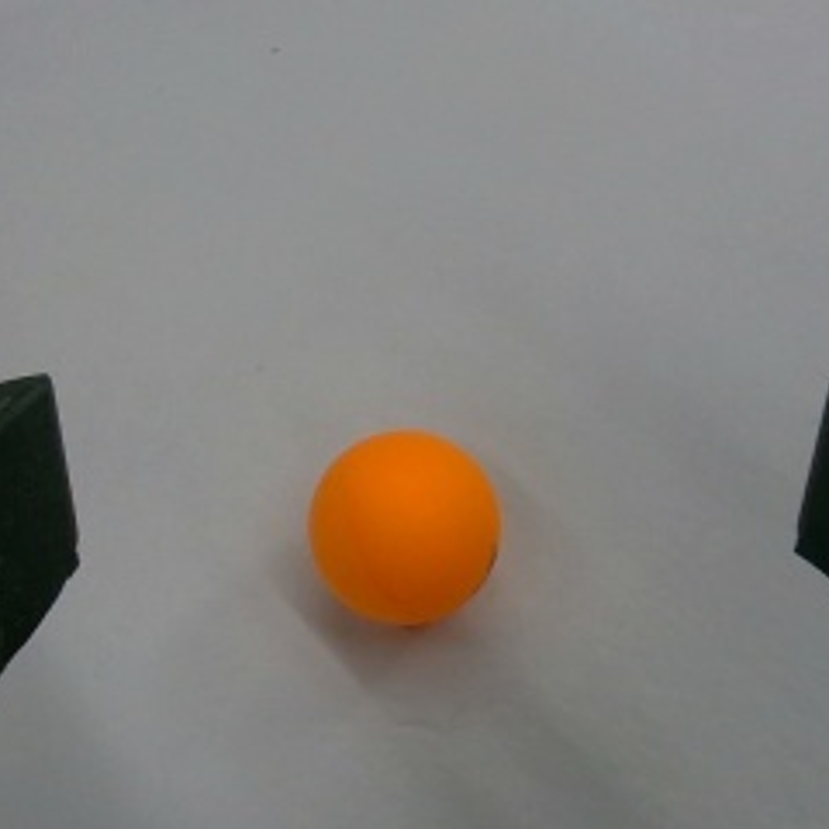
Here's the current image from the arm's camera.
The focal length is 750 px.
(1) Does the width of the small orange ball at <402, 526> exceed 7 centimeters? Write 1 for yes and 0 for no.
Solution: 0
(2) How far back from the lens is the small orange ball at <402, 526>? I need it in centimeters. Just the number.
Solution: 14.4
